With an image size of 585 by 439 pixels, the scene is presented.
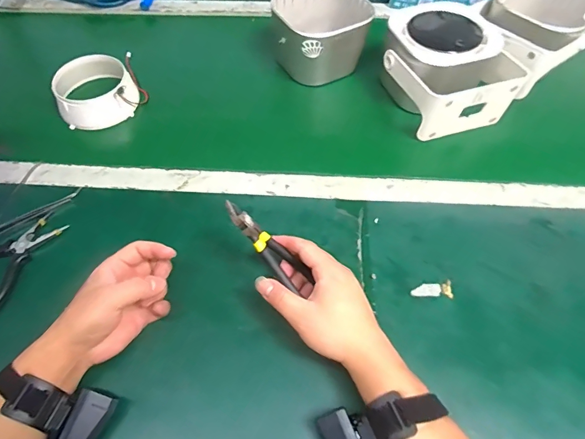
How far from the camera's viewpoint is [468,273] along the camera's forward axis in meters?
0.502

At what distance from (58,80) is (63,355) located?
0.463 m

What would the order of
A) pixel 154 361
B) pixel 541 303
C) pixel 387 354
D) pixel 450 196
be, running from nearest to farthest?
pixel 387 354 → pixel 154 361 → pixel 541 303 → pixel 450 196

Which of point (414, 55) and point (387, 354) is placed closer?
point (387, 354)

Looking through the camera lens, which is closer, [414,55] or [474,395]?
[474,395]

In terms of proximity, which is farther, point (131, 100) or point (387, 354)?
point (131, 100)

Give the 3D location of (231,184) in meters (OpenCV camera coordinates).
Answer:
(-0.086, -0.049, 0.552)

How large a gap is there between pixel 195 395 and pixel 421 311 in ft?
0.873

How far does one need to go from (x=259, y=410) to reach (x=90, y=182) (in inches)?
15.05

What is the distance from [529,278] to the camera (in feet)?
1.659

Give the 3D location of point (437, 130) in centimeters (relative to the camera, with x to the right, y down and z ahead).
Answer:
(21.2, -13.1, 61.0)

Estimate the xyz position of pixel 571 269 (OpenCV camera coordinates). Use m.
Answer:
(0.335, 0.060, 0.513)

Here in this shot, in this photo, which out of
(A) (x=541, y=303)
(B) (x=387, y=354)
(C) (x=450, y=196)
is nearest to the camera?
(B) (x=387, y=354)

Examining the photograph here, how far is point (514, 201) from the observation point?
55.7 cm

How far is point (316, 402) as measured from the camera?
0.397m

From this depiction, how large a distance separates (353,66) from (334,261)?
42.5 centimetres

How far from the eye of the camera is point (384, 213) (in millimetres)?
542

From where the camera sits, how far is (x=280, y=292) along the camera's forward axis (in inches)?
15.46

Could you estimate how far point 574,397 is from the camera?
17.59 inches

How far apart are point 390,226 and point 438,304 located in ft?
0.366

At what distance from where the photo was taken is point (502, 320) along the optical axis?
47.7 cm

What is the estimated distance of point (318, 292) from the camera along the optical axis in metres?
0.393

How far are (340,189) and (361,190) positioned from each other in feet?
0.094
